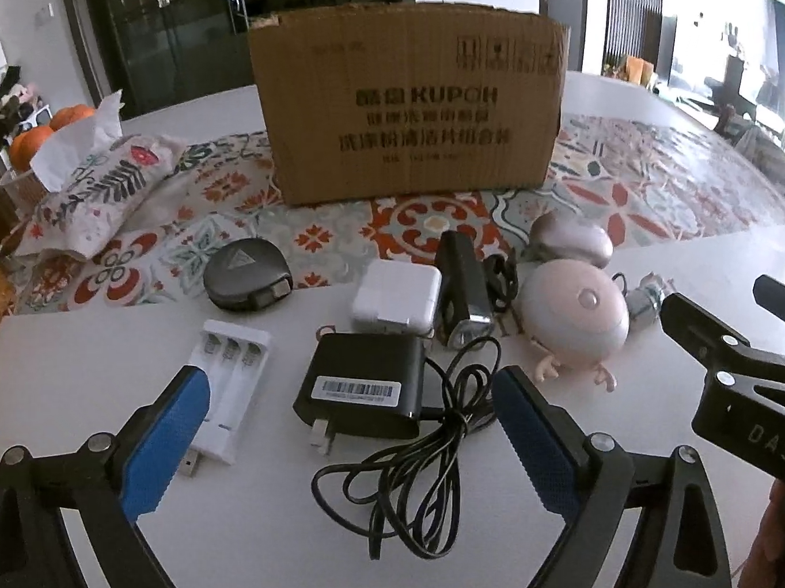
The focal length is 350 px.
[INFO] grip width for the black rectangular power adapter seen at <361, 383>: 5 centimeters
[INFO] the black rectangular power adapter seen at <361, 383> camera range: 14 centimeters
